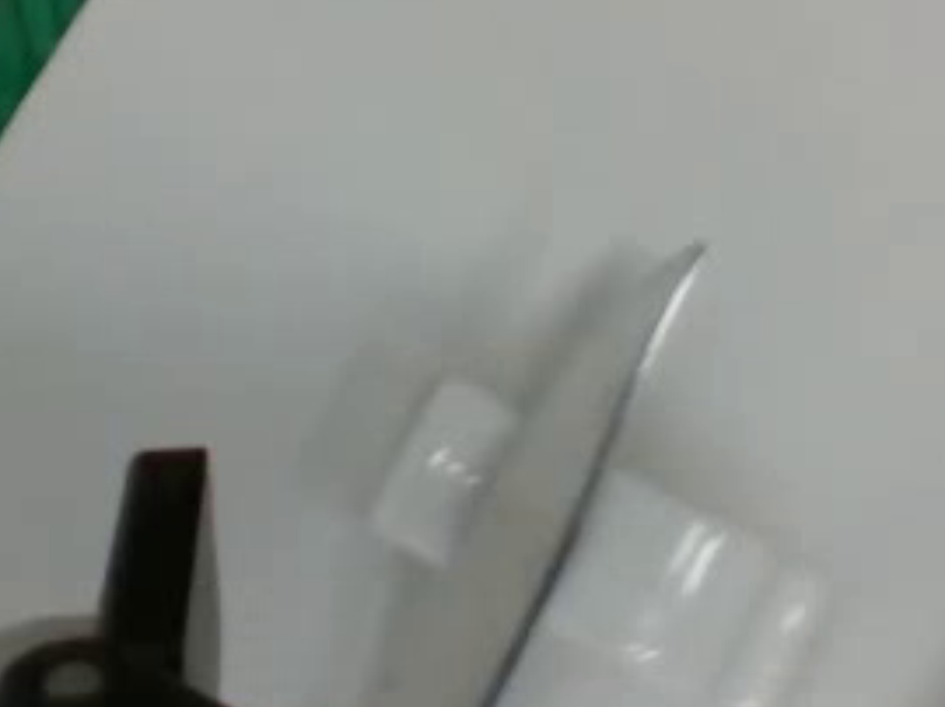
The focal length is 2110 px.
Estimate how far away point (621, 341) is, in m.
0.392
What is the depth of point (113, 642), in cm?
14.1
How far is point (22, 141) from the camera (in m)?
0.421
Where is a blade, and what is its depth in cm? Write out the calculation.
Pixel: (456, 638)
Edges: (496, 474), (584, 517)
Size in pixels = sqrt((584 - 496)^2 + (517 - 474)^2) = 98 px
Real size: about 1.8 cm
Depth = focal length * real size / size in pixels = 2110 * 1.8 / 98 = 38.8 cm
